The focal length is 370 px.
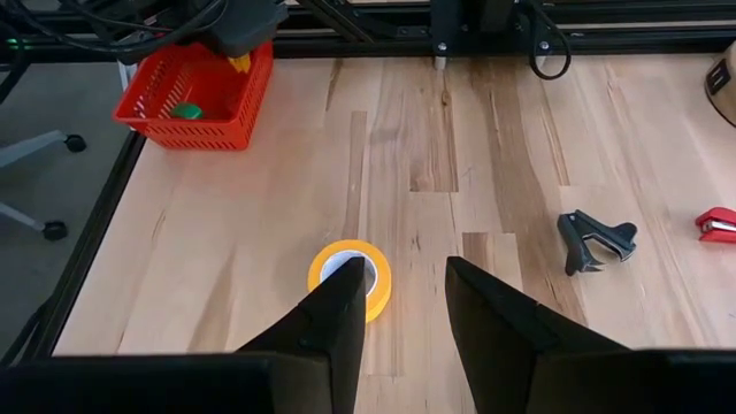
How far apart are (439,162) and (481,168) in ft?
0.127

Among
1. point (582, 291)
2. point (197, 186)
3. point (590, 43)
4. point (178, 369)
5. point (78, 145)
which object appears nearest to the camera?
point (178, 369)

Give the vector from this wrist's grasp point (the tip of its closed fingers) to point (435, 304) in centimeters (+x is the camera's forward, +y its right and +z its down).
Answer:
(17.9, 3.6, 5.7)

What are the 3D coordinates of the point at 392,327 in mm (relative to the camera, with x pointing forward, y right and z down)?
(281, 14, 91)

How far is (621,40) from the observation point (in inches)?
15.97

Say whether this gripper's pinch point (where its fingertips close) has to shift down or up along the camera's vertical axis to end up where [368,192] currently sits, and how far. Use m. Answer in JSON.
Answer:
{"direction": "up", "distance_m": 0.032}

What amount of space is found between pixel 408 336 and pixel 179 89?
0.352 meters

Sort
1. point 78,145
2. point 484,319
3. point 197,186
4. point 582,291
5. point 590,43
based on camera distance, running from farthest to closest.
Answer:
point 78,145, point 590,43, point 197,186, point 582,291, point 484,319

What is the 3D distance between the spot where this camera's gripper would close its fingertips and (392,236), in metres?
0.209

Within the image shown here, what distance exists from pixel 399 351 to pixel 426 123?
0.724 feet

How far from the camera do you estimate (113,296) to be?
30.4 cm

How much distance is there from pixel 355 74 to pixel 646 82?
31.2cm

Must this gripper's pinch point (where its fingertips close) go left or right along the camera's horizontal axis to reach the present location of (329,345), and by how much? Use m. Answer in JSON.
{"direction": "left", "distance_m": 0.018}

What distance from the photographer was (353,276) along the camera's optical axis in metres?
0.090

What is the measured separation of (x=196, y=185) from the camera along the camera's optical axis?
355 mm

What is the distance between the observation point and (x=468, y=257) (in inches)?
12.04

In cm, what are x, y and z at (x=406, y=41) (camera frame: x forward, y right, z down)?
(41.5, 3.5, -18.5)

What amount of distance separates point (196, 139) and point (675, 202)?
0.437m

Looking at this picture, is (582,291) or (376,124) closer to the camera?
(582,291)

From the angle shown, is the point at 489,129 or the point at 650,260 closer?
the point at 650,260

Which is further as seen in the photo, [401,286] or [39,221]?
[39,221]

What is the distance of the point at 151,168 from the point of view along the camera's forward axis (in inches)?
14.50

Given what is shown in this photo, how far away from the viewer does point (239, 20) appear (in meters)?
0.264

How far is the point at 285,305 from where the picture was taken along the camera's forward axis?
29.3 cm

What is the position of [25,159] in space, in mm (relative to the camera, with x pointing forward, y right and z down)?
(1482, -1406, -191)

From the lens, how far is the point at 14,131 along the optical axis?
5.131ft

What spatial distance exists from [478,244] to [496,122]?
0.137 metres
